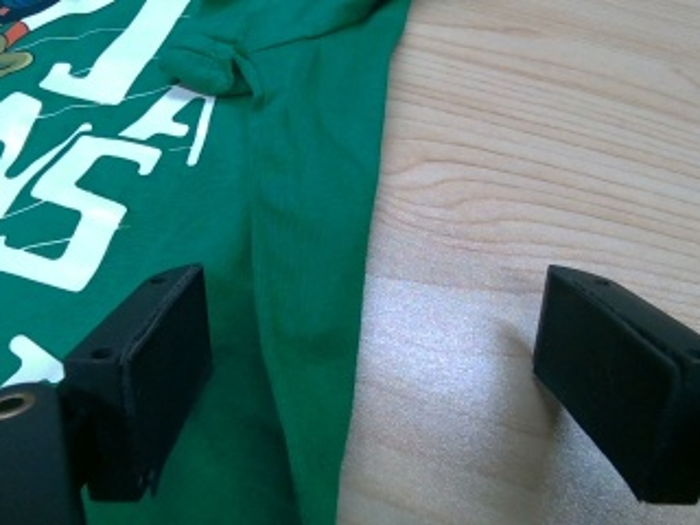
Prompt: What distance separates pixel (399, 438) from the camera?
Response: 3.7 in.

Prompt: Along the viewing direction, how far away is pixel (95, 357)?
Response: 2.4 in.

Prompt: Seen from the camera, which is farther off, pixel (84, 265) or pixel (130, 305)?
Response: Pixel (84, 265).

Prompt: How far do you reckon pixel (84, 265) is from pixel (222, 337)?
Response: 1.6 in.

Prompt: Work out how far pixel (222, 337) is from the camera's viewpoint.
Response: 3.7 in.

Prompt: Say whether pixel (265, 71) sits closer to the lens than pixel (414, 307) does. Yes or no?
Response: No.

Prompt: What distance separates pixel (399, 438) from pixel (95, 357)?
Response: 2.3 in.

